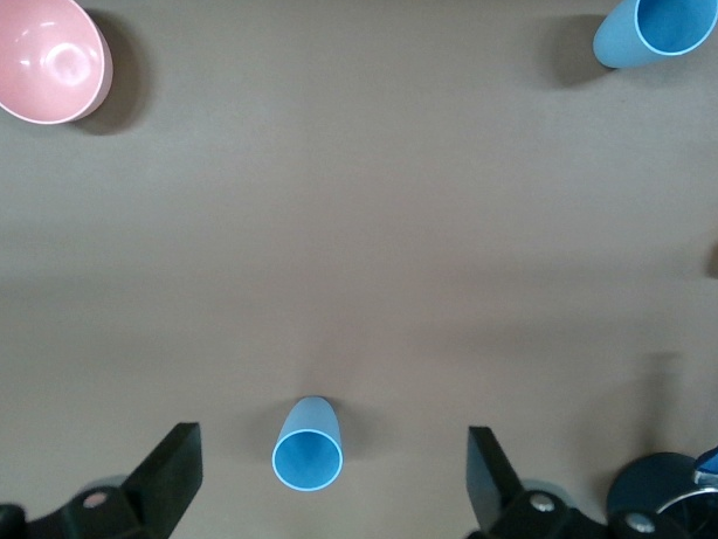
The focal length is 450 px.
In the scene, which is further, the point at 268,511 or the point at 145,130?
the point at 268,511

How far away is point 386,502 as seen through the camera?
63.9cm

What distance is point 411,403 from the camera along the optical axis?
607mm

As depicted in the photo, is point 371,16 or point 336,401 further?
point 336,401

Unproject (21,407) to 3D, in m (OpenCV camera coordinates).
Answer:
(-0.454, 0.186, 0.612)

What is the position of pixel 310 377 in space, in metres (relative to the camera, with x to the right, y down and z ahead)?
(-0.064, 0.143, 0.600)

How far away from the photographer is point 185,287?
576 mm

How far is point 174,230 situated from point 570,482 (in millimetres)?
636

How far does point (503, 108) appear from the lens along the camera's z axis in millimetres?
529

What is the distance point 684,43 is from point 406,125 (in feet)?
0.959

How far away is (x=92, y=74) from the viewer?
0.514 m

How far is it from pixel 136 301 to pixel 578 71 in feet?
1.994

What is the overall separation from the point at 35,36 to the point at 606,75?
0.646m

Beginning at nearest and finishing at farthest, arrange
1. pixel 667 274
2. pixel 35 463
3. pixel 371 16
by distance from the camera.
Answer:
pixel 371 16, pixel 667 274, pixel 35 463

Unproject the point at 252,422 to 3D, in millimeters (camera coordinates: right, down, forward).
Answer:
(-145, 208, 614)

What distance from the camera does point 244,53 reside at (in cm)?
52.0

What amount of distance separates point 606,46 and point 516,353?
14.79 inches

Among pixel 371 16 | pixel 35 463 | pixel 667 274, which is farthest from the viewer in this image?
pixel 35 463

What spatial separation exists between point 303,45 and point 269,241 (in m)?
0.232

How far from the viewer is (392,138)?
0.537 metres

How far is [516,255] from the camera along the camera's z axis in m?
0.564

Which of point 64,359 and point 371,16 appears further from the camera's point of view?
point 64,359

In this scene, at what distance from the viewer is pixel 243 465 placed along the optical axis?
62.8 centimetres
